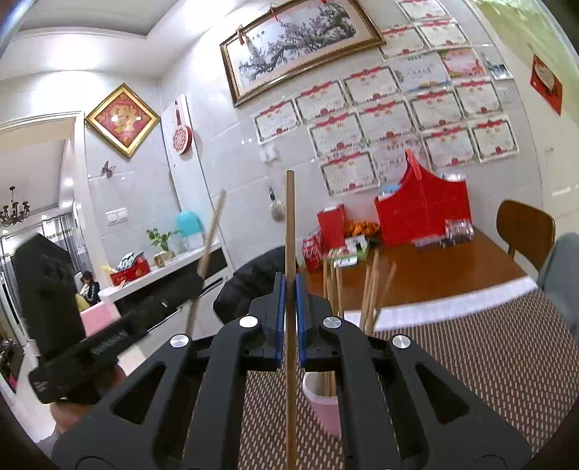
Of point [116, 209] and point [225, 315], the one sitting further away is point [116, 209].
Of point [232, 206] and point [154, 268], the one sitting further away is point [232, 206].
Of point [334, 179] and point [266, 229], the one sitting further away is point [266, 229].
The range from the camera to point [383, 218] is 34 in.
